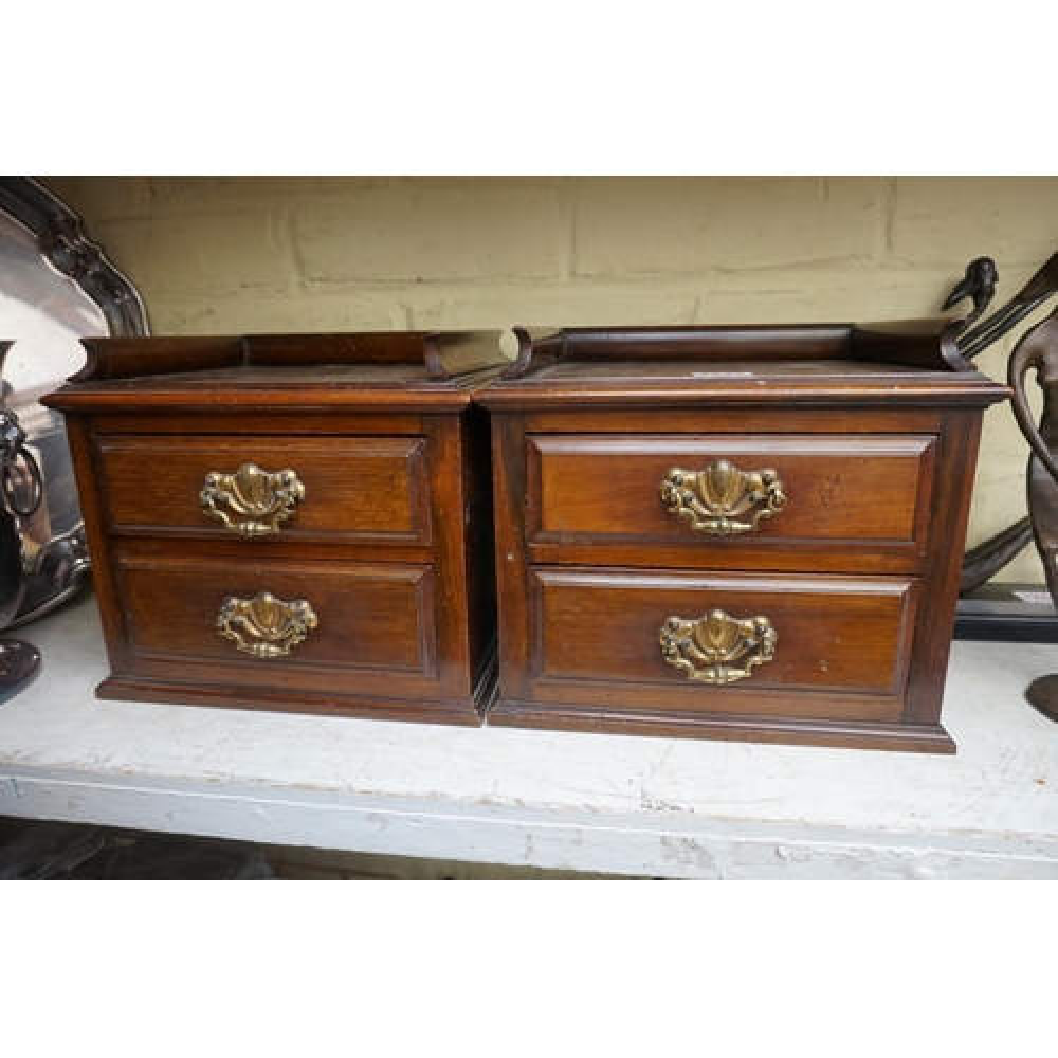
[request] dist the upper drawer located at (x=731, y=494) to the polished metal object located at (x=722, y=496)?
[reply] 0.2 in
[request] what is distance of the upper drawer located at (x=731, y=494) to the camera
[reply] 27.3 in
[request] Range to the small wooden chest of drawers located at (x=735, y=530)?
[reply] 27.5 in
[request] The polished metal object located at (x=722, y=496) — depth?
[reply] 27.4 in
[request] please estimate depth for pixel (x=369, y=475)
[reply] 28.9 in
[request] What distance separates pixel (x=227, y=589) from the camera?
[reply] 30.9 in
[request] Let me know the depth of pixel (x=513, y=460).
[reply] 28.4 in
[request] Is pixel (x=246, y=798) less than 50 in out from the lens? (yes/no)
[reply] yes
